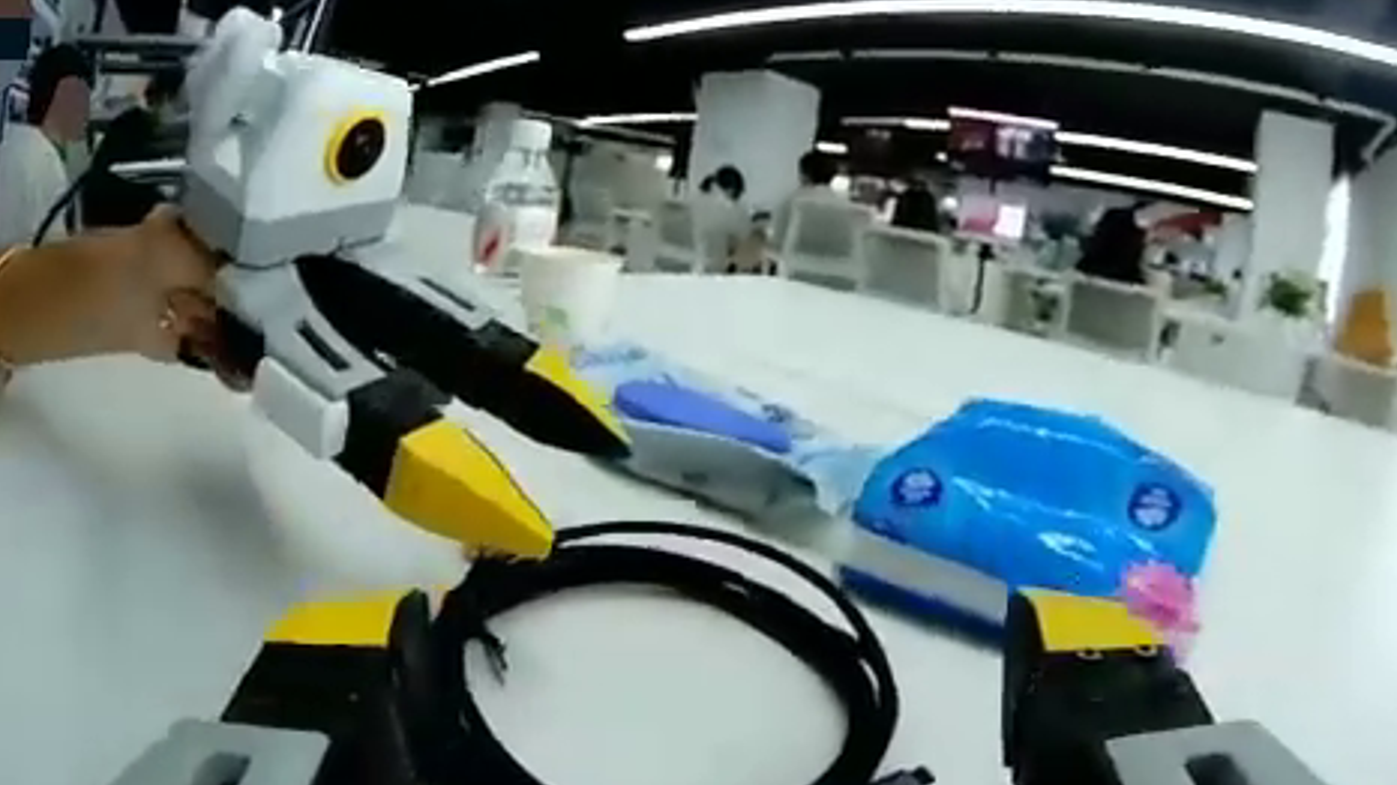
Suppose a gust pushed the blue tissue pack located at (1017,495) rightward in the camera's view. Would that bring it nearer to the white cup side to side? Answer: no
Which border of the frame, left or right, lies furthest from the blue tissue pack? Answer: left
